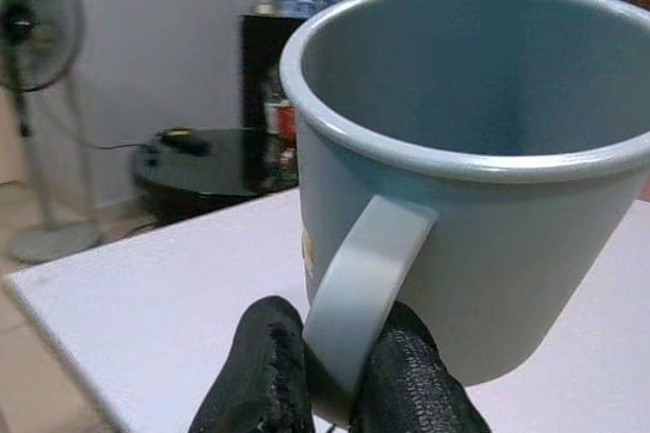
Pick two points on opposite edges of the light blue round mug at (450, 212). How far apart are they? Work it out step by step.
Actual size ~ 6.5 cm
Edge pixels: (302, 212), (624, 212)
Size in the image = 624 - 302 = 322 px
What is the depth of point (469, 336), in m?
0.116
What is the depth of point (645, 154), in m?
0.081
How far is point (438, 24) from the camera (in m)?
0.127
